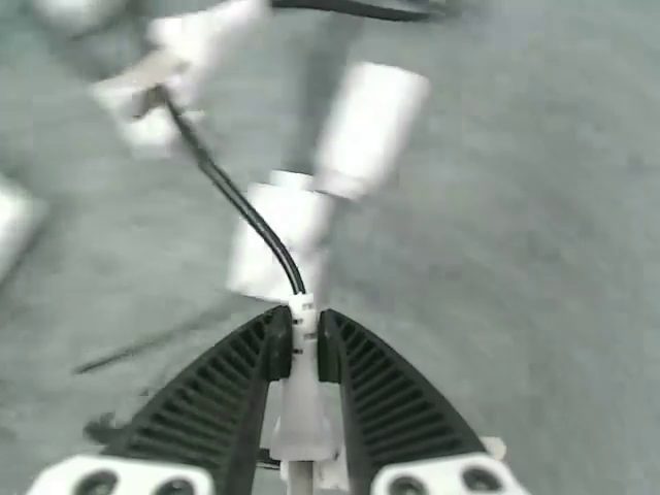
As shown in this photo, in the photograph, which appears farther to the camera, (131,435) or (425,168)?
(425,168)

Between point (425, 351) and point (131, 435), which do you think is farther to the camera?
point (425, 351)

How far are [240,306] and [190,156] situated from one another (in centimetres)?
7.4

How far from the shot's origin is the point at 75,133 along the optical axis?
21.3 cm

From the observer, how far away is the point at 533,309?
0.238m

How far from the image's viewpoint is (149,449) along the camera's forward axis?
8.0 centimetres

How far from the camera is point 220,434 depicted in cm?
8.3

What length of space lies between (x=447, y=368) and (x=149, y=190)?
167 millimetres

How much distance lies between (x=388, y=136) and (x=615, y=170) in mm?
120

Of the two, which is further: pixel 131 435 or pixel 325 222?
pixel 325 222

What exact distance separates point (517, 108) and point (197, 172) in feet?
0.526

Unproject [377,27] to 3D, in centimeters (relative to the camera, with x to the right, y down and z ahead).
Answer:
(2.5, -10.4, 22.7)

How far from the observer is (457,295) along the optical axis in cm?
23.4

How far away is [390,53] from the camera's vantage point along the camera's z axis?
0.747 ft

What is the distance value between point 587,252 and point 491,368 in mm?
77

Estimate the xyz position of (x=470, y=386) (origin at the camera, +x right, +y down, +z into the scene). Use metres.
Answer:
(0.073, 0.072, 0.235)

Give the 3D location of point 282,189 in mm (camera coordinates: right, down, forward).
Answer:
(-21, -25, 223)

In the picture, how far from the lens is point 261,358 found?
0.349ft

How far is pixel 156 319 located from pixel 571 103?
23.0cm

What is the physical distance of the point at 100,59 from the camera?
214 millimetres

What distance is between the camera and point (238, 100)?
0.220m
